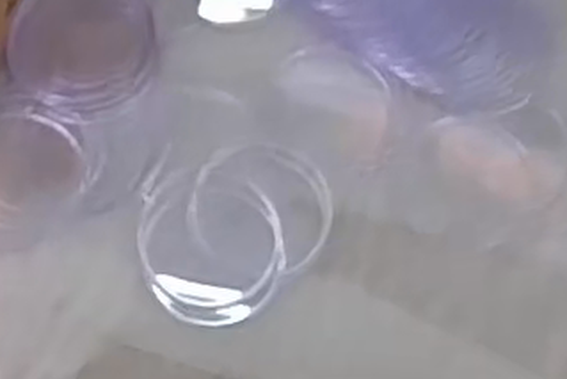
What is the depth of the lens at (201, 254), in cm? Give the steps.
Opposite edges: (220, 158), (219, 329)
True size ≈ 5.4 cm
Apparent size = √((220 − 219)² + (329 − 158)²) = 171 px
Focal length ≈ 1060 px
Depth = focal length × true size ÷ apparent size = 1060 × 5.4 ÷ 171 = 33.5 cm
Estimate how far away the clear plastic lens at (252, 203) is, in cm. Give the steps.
Opposite edges: (188, 211), (334, 211)
True size ≈ 4.6 cm
Apparent size = 334 − 188 = 146 px
Depth = focal length × true size ÷ apparent size = 1060 × 4.6 ÷ 146 = 33.4 cm
